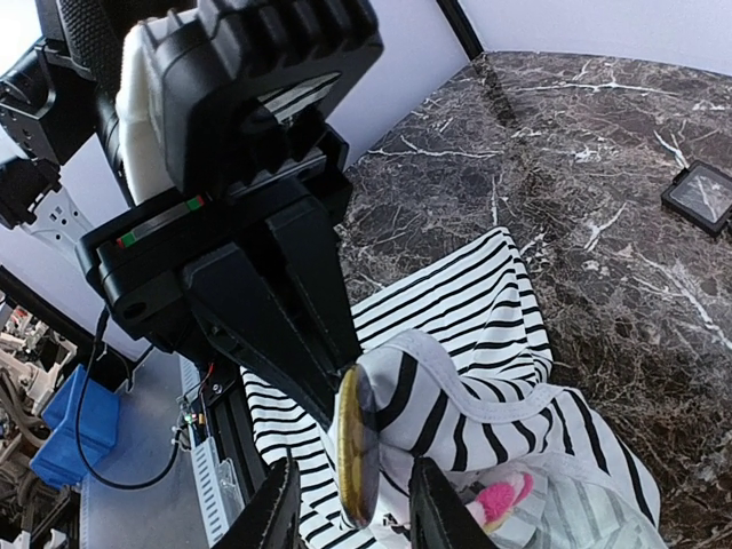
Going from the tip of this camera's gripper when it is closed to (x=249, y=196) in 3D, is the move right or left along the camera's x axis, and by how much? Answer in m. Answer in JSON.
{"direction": "left", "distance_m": 0.033}

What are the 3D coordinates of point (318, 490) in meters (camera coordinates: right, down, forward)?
(-0.031, 0.183, 0.298)

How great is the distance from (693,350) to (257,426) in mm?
392

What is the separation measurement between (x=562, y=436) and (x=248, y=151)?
0.607ft

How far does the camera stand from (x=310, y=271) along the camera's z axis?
0.381ft

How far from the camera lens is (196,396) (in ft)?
1.71

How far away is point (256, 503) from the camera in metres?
0.07

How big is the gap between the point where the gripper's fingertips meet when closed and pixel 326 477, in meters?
0.25

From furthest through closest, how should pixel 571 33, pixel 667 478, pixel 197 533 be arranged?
pixel 571 33 > pixel 197 533 > pixel 667 478

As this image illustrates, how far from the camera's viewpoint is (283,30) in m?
0.04

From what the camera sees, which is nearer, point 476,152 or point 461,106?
point 476,152

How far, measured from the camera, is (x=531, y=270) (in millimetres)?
343

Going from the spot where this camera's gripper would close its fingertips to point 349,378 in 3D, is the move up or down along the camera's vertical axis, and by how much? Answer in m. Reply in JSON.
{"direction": "up", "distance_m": 0.027}

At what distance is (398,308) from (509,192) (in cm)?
18.5

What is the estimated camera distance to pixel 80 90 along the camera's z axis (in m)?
0.14

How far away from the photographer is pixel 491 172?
0.46m

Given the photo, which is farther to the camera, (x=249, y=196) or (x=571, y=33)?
(x=571, y=33)

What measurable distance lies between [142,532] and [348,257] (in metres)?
0.49

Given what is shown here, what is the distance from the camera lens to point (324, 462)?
0.33m

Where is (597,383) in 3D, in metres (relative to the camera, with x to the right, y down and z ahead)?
(0.180, 0.081, 0.246)

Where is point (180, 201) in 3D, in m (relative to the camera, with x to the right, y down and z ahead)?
(-0.054, -0.023, 0.112)

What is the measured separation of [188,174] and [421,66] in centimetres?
76.8

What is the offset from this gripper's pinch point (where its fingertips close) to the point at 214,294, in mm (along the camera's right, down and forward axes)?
(-40, -47, 11)

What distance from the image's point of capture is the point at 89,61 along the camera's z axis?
0.10m

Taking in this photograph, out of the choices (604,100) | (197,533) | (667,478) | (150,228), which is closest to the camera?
(150,228)

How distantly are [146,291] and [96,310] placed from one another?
0.71 metres

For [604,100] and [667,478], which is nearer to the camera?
[667,478]
